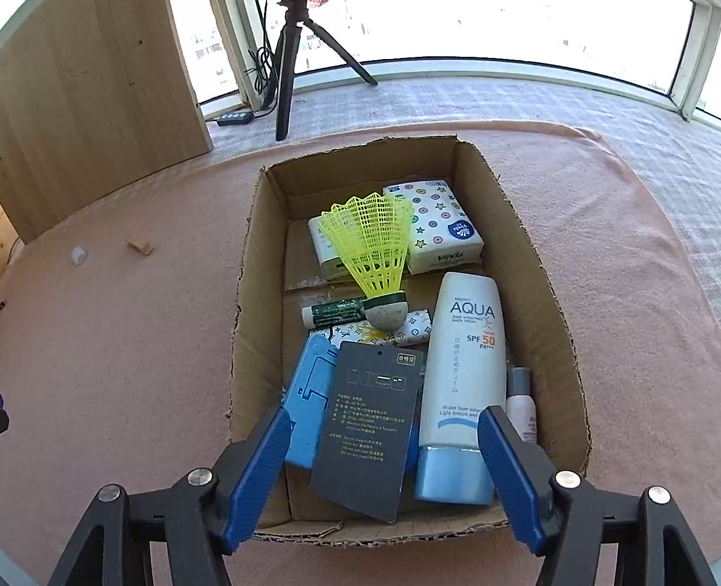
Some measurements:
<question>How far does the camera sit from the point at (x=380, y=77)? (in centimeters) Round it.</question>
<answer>47 cm</answer>
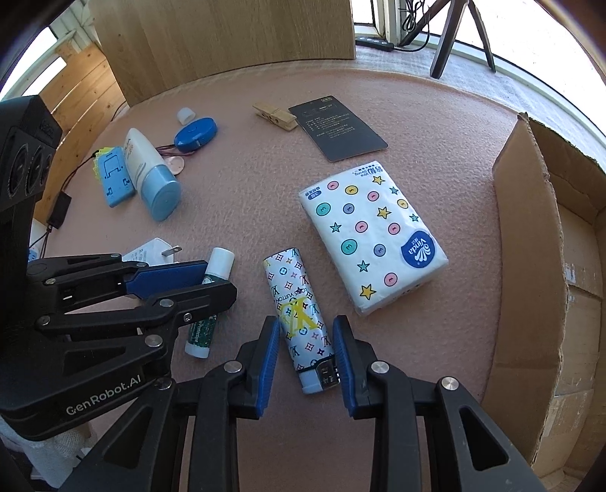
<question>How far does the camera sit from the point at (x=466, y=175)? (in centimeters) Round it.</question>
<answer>14 cm</answer>
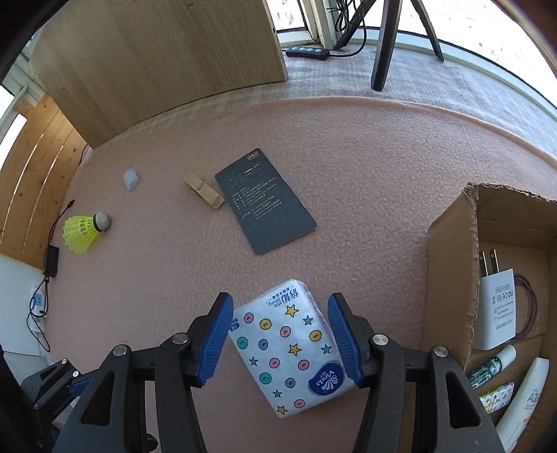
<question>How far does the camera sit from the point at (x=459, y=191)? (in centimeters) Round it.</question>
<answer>13 cm</answer>
